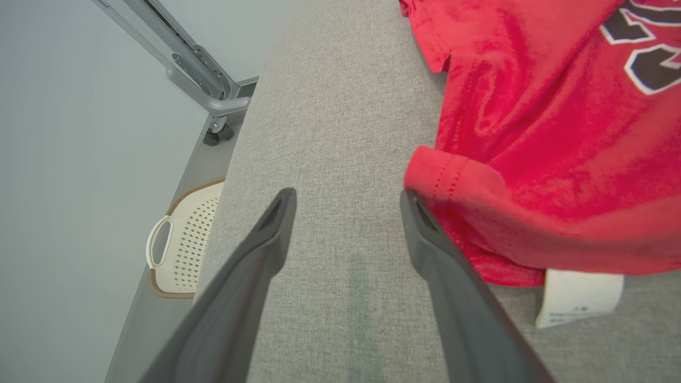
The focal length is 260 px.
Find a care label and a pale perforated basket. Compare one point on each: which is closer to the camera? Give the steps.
Care label: at (582, 294), depth ≈ 10.4 cm
Pale perforated basket: at (173, 273), depth ≈ 53.7 cm
Depths: 10.4 < 53.7
Closer: care label
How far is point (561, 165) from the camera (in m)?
0.13
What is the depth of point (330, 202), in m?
0.19
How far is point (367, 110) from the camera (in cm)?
21.1
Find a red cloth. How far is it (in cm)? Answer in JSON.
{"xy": [545, 180], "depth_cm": 12.9}
